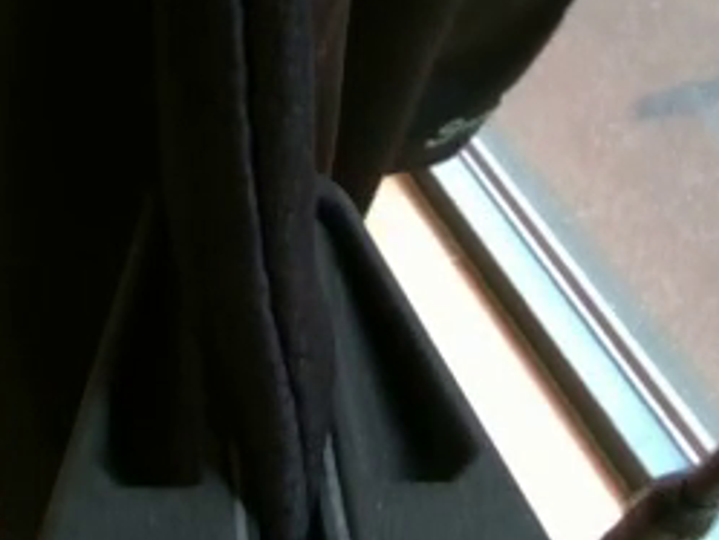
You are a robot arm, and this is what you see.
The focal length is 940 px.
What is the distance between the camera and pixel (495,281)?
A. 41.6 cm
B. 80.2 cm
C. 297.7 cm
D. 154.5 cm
D

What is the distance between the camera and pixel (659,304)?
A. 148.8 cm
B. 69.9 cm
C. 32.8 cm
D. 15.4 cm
A

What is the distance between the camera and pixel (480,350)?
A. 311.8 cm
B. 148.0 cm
B

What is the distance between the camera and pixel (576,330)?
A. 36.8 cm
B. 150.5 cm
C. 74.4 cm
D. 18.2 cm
B

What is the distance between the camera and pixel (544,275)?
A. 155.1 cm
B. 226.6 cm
A

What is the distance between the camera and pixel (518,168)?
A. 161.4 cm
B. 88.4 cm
A

